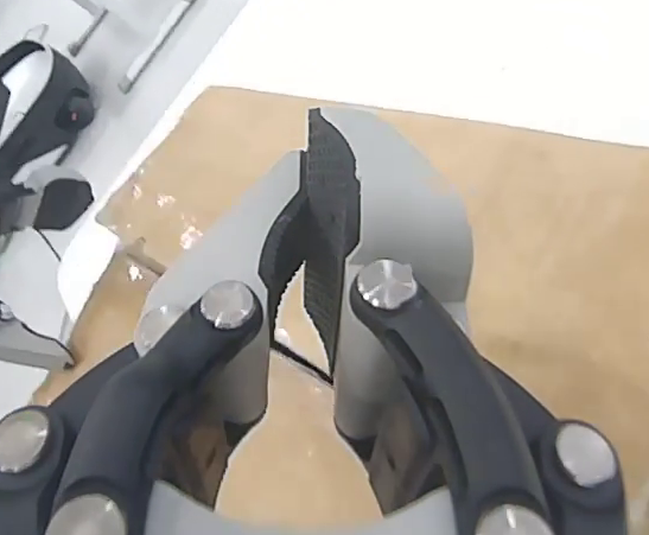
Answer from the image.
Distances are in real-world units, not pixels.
what is distance between the point at (x=118, y=466) and the point at (x=596, y=272) 156 mm
The point at (x=596, y=272) is how far from the camera? 180 mm
Pick the nearer of the point at (x=418, y=322) and the point at (x=102, y=233). the point at (x=418, y=322)
The point at (x=545, y=306) vs the point at (x=118, y=466): is the first one nearer the camera? Write 1 for yes and 0 for no. 0
Report the depth value at the point at (x=156, y=102). 1924 mm
How long would a straight line from the point at (x=156, y=102) to the point at (x=139, y=420) be? 2026 mm
